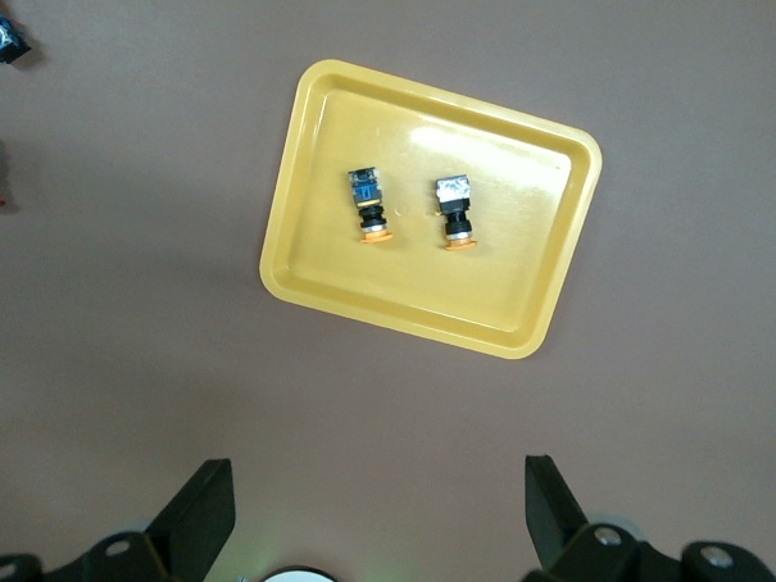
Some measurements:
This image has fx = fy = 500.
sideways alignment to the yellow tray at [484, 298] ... Right 0.10 meters
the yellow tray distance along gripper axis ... 0.42 meters
